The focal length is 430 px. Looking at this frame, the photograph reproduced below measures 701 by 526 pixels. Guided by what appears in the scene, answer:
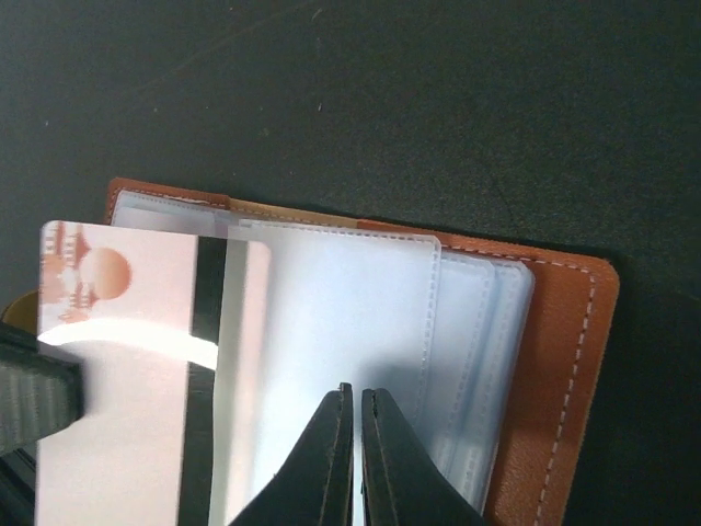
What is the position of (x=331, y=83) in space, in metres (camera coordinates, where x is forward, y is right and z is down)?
(0.119, -0.004, -0.050)

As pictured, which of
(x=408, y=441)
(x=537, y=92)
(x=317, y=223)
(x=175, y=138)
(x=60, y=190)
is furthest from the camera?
(x=60, y=190)

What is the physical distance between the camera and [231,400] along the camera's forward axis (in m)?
0.110

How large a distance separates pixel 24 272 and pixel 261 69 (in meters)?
0.148

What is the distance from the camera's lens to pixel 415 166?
4.11 inches

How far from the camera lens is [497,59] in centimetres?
9.7

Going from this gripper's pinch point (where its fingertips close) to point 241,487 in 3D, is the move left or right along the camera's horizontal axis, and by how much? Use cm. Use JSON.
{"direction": "left", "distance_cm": 3.0}

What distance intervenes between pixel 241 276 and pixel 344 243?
0.029 metres

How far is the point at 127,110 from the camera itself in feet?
0.543

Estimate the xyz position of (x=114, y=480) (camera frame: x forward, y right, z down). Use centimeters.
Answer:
(10.9, -6.0, 5.6)

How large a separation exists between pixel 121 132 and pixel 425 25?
12.3cm

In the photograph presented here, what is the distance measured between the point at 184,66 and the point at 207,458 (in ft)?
0.424

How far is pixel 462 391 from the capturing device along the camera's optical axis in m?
0.088

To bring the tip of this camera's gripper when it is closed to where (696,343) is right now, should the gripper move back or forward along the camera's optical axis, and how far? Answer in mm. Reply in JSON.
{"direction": "back", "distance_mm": 20}

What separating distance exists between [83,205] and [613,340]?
187 mm

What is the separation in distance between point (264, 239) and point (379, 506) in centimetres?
6.8

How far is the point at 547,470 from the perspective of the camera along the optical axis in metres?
0.084

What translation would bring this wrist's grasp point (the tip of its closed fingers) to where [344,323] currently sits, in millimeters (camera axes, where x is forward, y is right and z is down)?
(3, -3, -20)

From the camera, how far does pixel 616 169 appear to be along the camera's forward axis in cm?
8.4

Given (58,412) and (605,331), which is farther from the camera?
(58,412)

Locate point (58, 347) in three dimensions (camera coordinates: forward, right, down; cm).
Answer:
(10.3, -7.0, 2.0)

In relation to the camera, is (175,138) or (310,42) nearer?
(310,42)

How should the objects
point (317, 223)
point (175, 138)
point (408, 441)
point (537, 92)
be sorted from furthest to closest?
point (175, 138)
point (317, 223)
point (537, 92)
point (408, 441)

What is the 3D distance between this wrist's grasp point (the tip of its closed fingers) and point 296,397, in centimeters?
1.7

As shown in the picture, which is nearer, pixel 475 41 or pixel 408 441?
pixel 408 441

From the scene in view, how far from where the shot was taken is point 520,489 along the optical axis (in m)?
0.085

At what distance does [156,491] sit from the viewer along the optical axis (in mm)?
109
